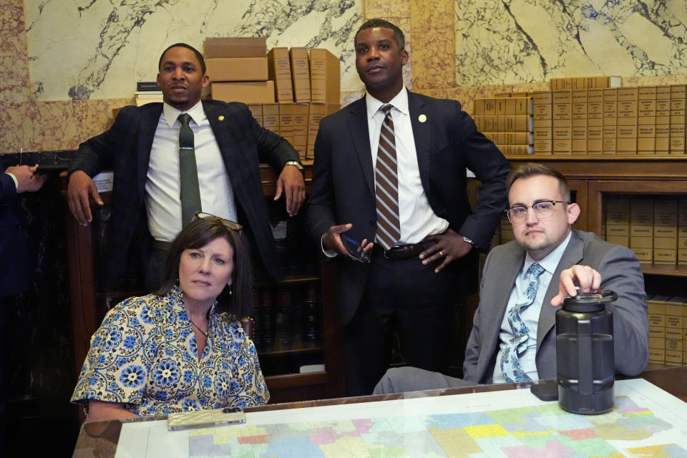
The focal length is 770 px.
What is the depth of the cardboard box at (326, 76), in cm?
400.8
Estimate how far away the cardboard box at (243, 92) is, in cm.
382.8
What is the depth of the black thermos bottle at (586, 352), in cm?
164.7
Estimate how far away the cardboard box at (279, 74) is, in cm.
393.0
